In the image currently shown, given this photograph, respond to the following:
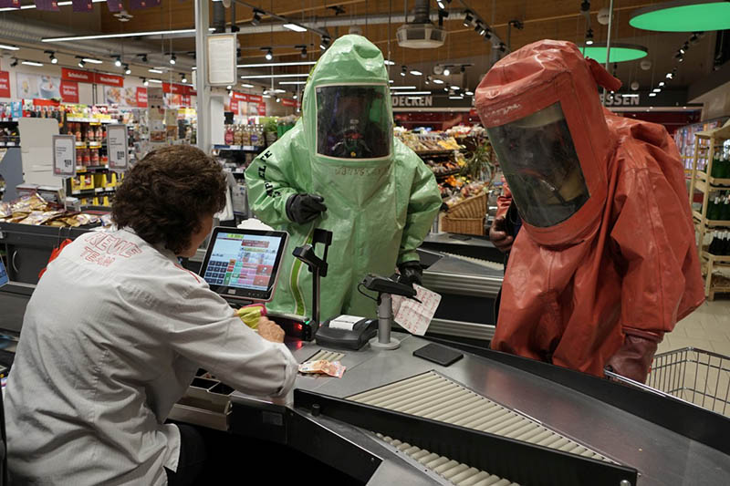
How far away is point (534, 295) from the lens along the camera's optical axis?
6.72 feet

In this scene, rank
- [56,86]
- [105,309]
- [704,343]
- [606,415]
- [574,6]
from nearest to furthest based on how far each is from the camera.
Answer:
[105,309], [606,415], [704,343], [574,6], [56,86]

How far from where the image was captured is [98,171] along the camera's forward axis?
1088cm

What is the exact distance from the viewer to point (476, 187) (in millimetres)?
7637

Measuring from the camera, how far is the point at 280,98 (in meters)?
30.8

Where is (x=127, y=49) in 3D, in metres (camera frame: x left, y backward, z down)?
(6.85, -17.11, -5.58)

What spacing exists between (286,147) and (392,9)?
1274cm

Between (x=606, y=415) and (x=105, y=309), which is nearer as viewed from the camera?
(x=105, y=309)

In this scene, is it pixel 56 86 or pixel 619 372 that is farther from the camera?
pixel 56 86

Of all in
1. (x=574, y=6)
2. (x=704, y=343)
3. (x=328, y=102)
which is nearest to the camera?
(x=328, y=102)

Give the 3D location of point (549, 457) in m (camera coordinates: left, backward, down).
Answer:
(-0.42, -1.34, 0.48)

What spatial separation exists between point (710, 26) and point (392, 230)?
375cm

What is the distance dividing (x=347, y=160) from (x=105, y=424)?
1.63 meters

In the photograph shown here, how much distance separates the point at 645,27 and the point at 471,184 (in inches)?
131

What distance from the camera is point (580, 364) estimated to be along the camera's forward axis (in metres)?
2.03

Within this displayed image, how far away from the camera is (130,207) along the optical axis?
1588 millimetres

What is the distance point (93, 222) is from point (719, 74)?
14.5m

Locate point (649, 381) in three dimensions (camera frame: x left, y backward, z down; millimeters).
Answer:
(-1221, -2549, 596)

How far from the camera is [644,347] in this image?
1.86 metres

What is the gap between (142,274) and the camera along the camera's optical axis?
1.46 m

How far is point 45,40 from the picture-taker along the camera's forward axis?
1459cm

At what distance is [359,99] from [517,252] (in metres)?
1.09

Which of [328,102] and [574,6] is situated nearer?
[328,102]
